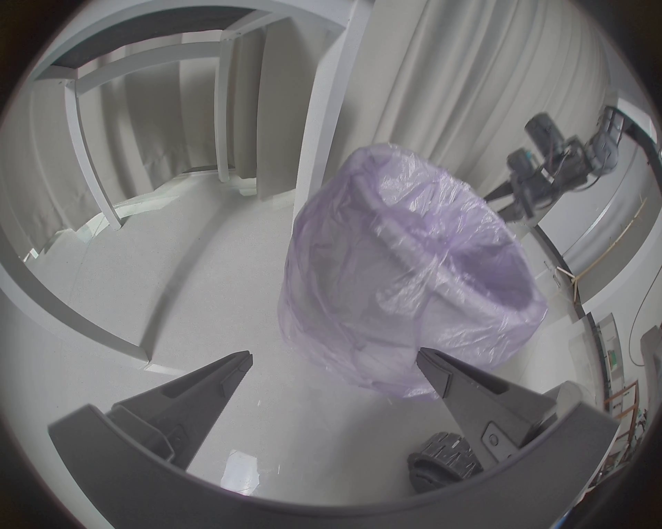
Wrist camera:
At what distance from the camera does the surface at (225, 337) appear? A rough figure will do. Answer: Close to 24 centimetres.
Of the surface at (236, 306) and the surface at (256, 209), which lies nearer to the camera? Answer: The surface at (236, 306) is closest.
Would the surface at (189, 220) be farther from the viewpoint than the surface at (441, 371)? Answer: Yes.
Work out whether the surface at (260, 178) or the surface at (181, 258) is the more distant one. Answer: That's the surface at (260, 178).
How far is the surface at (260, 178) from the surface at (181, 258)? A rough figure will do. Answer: Approximately 24 centimetres.
